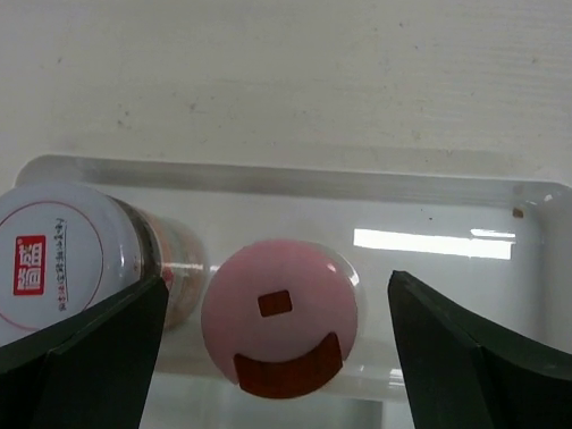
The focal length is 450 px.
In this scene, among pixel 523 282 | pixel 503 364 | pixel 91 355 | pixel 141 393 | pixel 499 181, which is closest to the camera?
pixel 503 364

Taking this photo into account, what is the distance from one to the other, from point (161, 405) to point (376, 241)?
14.2cm

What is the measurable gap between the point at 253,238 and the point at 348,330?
0.12 m

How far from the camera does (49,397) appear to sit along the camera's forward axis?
0.259ft

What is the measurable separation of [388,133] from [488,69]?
67 mm

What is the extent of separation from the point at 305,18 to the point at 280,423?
0.23 metres

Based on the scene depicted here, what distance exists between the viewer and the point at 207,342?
130 millimetres

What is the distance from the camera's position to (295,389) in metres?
0.13

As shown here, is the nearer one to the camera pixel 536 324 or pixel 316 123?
pixel 536 324

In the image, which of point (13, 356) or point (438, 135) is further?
point (438, 135)

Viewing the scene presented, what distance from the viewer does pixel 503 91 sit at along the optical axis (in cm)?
24.5

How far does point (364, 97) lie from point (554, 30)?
0.11 metres

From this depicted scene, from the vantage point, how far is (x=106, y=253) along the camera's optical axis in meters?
0.15

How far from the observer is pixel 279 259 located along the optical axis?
0.13 metres

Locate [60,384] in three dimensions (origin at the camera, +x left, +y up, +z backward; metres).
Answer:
(0.042, -0.032, -0.083)

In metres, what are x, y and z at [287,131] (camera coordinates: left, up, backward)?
(-0.001, 0.047, -0.254)

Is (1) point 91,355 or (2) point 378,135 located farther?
(2) point 378,135

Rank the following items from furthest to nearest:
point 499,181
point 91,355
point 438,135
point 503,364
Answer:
point 438,135, point 499,181, point 91,355, point 503,364

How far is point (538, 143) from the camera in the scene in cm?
23.8

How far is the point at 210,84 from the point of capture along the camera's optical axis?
26.4cm

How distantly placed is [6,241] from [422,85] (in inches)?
8.45

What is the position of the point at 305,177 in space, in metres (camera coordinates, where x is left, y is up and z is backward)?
(-0.011, 0.019, -0.237)

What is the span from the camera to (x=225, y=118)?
259 millimetres
